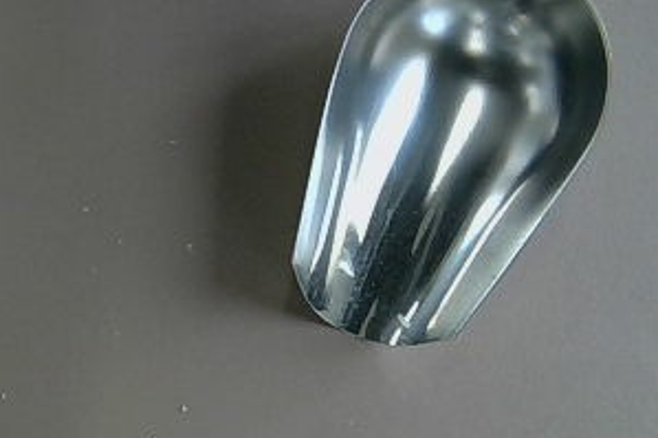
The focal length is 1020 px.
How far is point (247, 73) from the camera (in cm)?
41.0
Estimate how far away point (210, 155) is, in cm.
40.8
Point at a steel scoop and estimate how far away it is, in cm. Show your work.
Pixel: (465, 102)
Opposite edges: (351, 31), (602, 106)
Apparent size = √((602 - 351)² + (106 - 31)²) = 262 px
Physical size ≈ 9.5 cm
Distance from the camera = focal length × physical size / apparent size = 1020 × 9.5 / 262 = 37.0 cm
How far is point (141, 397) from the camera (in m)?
0.40
